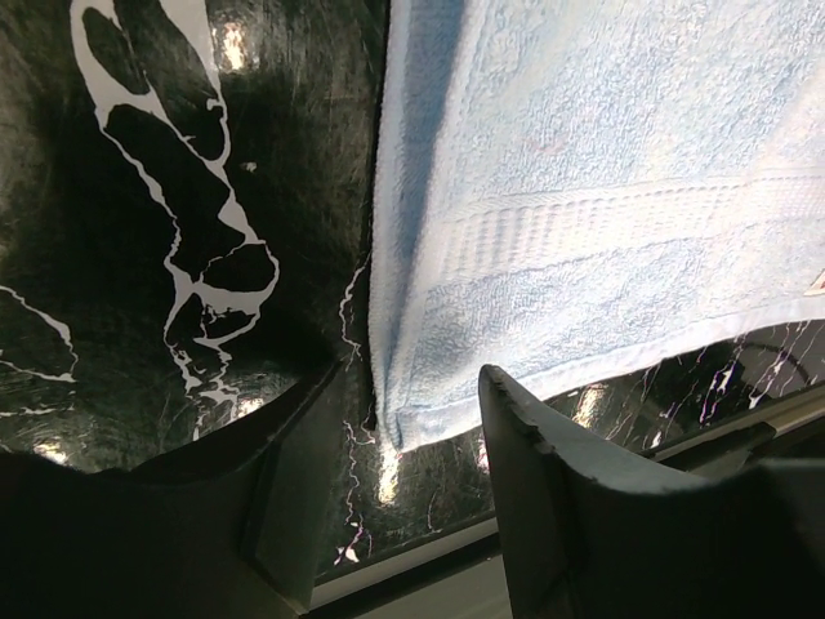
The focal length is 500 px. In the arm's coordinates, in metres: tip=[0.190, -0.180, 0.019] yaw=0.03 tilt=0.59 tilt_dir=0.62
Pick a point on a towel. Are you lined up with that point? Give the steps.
Towel: at (600, 170)
Where the gripper would land: (394, 363)
Error right in the picture: about 0.070 m
Error up in the picture: about 0.052 m
Picture right, in the arm's axes = (cos(yaw), sin(yaw)) = (cos(0.03), sin(0.03)) = (1.000, 0.030)
Picture up, in the arm's axes = (-sin(yaw), cos(yaw)) = (-0.030, 1.000)
Move = error right * picture right + error up * picture up = 0.070 * (1.000, 0.030) + 0.052 * (-0.030, 1.000) = (0.068, 0.054) m
Goal = tip + move = (0.190, -0.180) + (0.068, 0.054) = (0.258, -0.126) m
Length of the move = sqrt(0.068^2 + 0.054^2) = 0.087 m
Lined up (within 0.02 m)? 0.087 >= 0.02, so no
